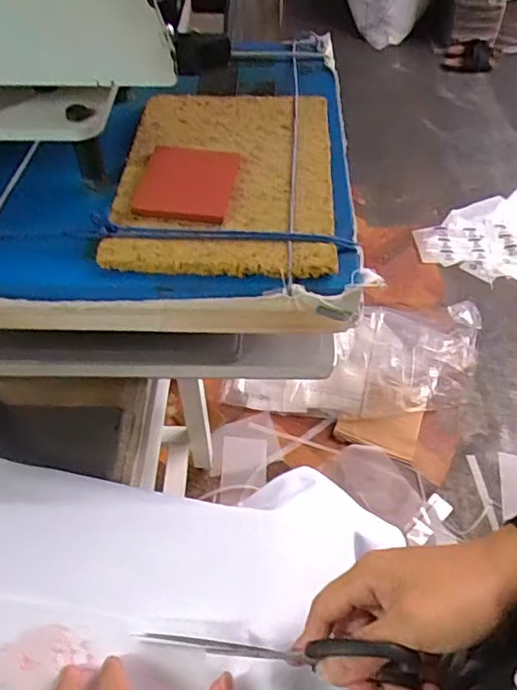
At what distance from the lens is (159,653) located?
1.239ft

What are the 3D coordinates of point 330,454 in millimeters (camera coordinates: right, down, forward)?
(186, 283, 1467)

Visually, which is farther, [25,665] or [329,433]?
[329,433]

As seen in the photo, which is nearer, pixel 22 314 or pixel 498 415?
pixel 22 314

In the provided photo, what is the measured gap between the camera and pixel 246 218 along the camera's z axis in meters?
0.460

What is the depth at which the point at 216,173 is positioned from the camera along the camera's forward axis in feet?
1.595

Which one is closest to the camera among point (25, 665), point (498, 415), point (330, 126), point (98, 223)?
point (25, 665)

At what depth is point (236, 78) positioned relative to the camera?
601 mm

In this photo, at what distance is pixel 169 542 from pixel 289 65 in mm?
526

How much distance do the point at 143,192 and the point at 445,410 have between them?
1.292 metres

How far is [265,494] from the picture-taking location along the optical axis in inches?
20.08

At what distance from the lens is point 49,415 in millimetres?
609

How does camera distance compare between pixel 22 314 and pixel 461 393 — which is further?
pixel 461 393

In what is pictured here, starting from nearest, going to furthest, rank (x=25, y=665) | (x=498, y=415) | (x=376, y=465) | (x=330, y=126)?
(x=25, y=665) → (x=330, y=126) → (x=376, y=465) → (x=498, y=415)

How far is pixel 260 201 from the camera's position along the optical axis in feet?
1.551

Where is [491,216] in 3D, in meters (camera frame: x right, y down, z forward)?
(0.886, -0.490, 2.152)

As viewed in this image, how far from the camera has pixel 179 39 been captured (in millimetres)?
410

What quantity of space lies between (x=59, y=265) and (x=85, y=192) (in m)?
0.089

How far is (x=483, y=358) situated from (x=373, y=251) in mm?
552

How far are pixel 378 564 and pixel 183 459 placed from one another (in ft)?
3.088

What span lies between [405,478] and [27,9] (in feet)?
4.267

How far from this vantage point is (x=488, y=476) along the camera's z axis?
1.453m

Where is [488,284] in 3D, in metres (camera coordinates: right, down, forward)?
(0.787, -0.206, 1.932)
